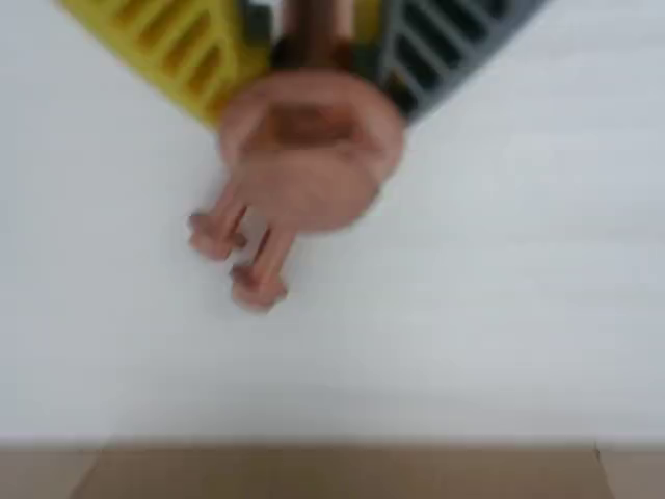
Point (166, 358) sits 285 millimetres from the camera.
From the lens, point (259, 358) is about 283 millimetres away.
